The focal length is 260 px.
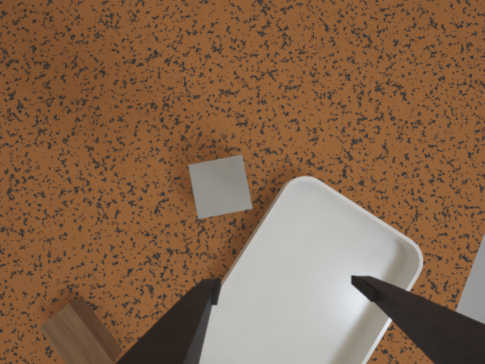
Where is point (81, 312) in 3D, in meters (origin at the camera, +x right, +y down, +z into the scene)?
(-0.155, 0.125, 0.248)

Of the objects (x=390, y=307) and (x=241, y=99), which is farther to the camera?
(x=241, y=99)

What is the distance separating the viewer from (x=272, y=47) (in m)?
0.276

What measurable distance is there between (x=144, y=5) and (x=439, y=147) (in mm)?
348

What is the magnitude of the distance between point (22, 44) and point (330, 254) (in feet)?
1.280

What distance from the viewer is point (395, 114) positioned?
27.4cm

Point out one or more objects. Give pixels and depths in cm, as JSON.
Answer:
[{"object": "block", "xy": [220, 187], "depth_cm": 22.1}, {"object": "tray", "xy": [308, 284], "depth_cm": 26.2}]

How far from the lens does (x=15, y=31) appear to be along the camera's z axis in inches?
10.76

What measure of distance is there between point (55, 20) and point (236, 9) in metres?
0.193

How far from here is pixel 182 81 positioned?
0.273 m

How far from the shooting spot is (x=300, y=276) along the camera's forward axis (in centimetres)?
26.2

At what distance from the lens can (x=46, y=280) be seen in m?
0.262

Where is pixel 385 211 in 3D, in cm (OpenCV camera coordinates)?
(15.0, 3.1, 26.9)

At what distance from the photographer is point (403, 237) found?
0.245 m

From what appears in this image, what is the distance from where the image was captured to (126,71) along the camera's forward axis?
0.273m

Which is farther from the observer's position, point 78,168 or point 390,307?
point 78,168

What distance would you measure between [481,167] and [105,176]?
1.293 feet
